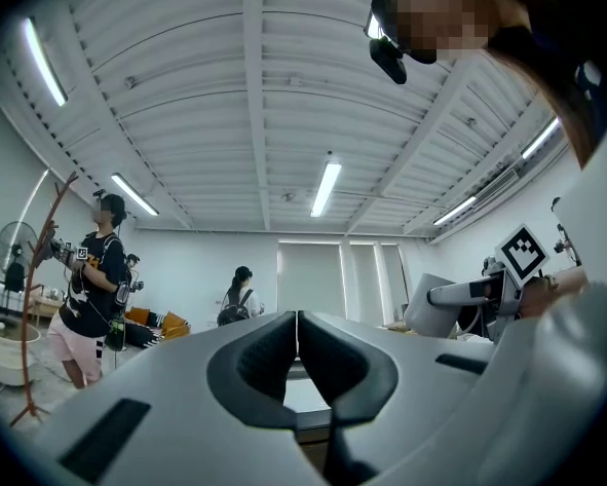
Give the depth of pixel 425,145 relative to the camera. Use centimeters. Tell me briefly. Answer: In this image, the depth of pixel 425,145 is roughly 166.9 centimeters.
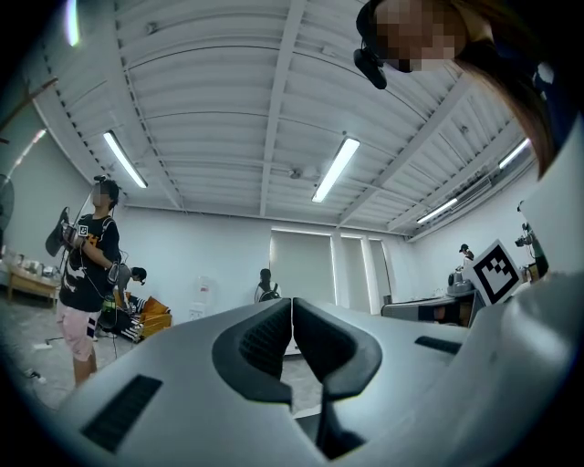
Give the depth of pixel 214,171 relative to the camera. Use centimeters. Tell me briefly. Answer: In this image, the depth of pixel 214,171 is roughly 223.8 centimeters.
